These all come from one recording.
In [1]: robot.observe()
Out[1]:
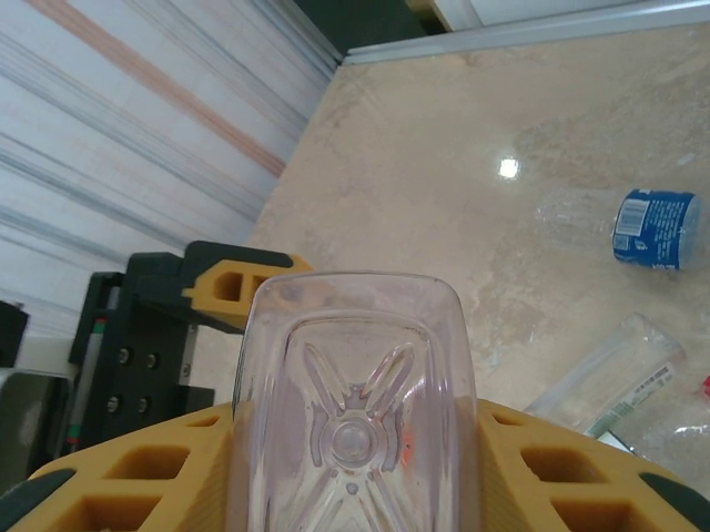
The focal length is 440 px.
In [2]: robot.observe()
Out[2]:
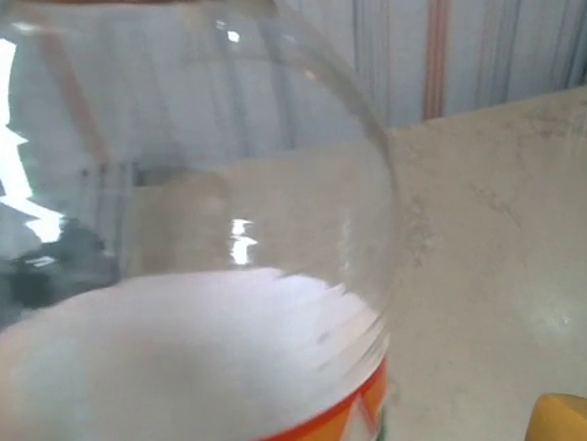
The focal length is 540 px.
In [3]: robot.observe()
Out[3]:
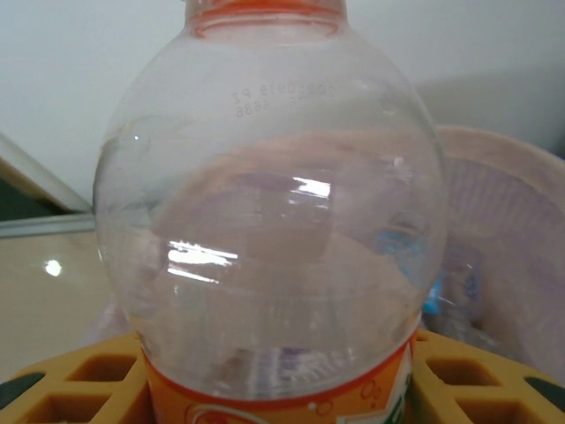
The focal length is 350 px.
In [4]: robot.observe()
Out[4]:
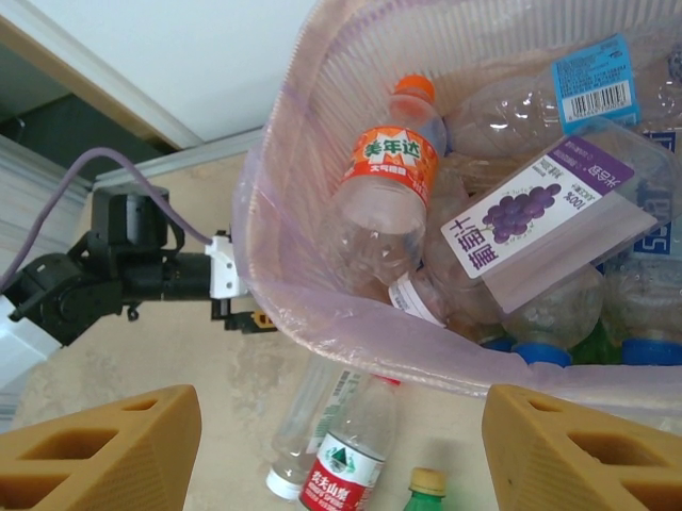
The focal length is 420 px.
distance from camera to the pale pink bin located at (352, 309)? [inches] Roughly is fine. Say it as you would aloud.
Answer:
Seven inches
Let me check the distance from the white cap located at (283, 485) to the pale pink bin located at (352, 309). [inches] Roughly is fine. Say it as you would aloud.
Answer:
Thirteen inches
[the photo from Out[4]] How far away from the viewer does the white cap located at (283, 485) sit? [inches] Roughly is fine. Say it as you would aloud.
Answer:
Sixteen inches
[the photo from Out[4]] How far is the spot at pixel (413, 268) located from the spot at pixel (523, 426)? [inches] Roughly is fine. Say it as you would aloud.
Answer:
Seven inches
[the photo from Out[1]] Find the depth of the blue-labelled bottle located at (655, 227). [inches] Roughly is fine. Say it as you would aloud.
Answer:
Thirteen inches
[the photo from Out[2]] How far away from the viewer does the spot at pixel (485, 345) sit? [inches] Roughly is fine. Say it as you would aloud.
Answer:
Twenty inches
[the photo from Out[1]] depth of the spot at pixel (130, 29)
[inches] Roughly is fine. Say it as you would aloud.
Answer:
Twenty-seven inches
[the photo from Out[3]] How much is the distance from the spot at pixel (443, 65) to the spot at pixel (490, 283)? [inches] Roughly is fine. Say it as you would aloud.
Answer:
Twelve inches
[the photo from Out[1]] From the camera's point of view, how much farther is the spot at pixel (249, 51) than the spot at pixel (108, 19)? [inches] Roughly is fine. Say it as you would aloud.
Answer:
Six inches
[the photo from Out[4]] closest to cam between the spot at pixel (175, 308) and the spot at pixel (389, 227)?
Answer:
The spot at pixel (389, 227)
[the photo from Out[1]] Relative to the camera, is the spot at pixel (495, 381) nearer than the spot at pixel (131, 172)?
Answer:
Yes
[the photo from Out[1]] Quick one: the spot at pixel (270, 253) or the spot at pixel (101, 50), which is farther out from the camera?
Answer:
The spot at pixel (101, 50)
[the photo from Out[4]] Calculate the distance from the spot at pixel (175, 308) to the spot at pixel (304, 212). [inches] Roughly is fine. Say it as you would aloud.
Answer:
Nineteen inches
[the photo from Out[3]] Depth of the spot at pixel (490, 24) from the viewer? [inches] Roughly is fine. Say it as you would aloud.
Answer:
Fifteen inches
